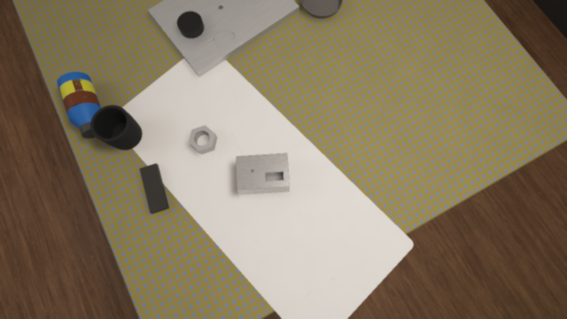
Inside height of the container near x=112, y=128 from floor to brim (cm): 5 cm
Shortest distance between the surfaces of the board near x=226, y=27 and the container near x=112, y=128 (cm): 13 cm
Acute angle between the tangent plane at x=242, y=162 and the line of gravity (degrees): 90 degrees
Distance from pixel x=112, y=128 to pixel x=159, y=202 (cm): 15 cm
